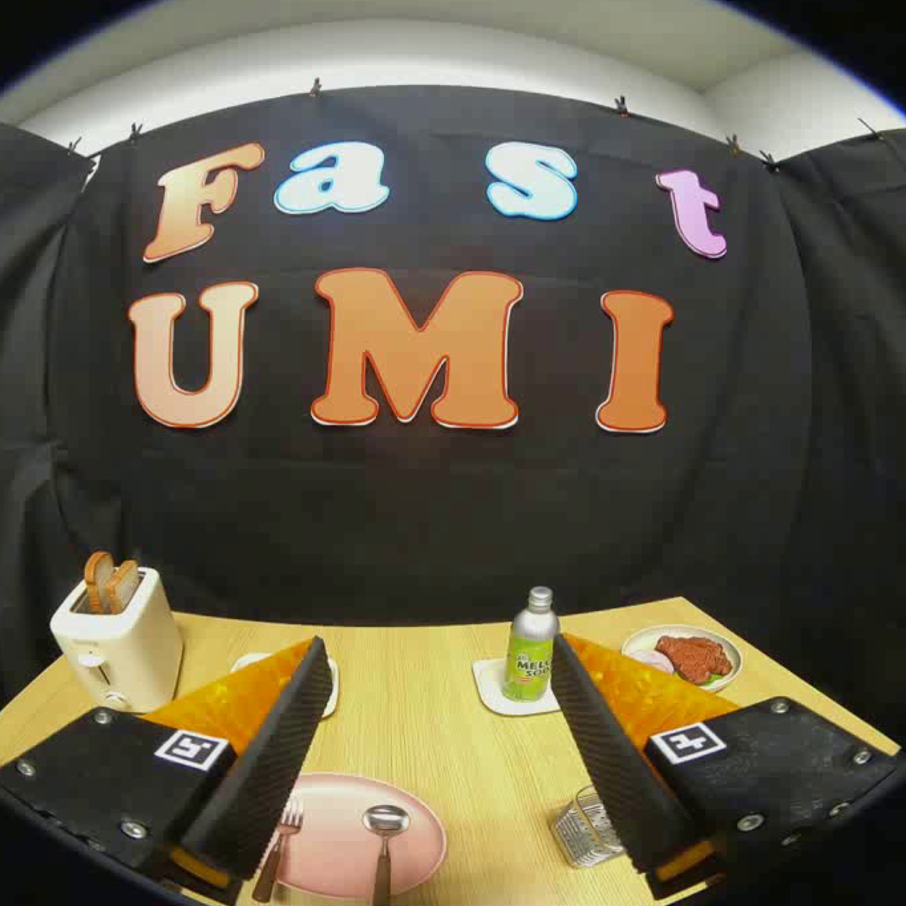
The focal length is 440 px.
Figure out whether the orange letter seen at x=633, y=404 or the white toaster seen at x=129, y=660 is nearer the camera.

the white toaster

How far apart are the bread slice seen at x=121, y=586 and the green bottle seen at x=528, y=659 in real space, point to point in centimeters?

51.0 cm

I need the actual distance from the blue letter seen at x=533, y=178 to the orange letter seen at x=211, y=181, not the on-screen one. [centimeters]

64.8 cm

